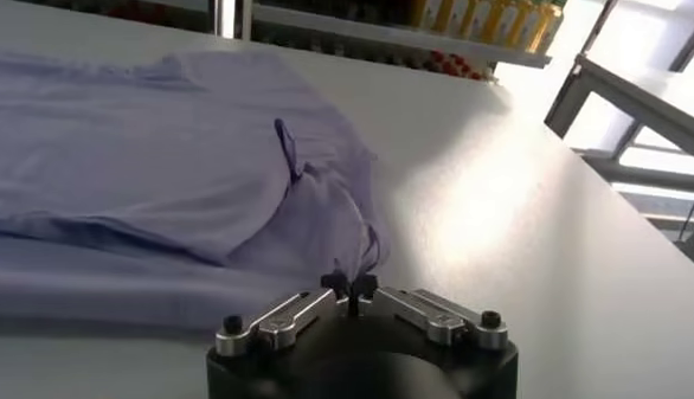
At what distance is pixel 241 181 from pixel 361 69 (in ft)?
1.14

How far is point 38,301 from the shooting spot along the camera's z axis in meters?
0.18

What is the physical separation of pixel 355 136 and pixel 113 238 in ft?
0.74

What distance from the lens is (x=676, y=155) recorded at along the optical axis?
2.29 m

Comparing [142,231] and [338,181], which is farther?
[338,181]

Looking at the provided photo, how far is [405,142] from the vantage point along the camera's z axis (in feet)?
1.31

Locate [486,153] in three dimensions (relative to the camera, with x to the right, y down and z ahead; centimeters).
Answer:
(15.1, -5.0, 42.2)

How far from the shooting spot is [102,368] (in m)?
0.17

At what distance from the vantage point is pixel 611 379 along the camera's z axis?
0.22 metres

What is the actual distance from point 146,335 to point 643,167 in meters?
2.87

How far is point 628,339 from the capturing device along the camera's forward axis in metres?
0.25

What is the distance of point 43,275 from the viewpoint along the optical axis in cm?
18.0

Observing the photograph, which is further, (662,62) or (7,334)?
(662,62)

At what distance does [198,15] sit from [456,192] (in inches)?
45.57

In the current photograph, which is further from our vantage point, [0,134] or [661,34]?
[661,34]

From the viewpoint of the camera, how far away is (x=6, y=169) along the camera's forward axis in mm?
240

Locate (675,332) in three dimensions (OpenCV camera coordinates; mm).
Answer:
(220, 88, 263)
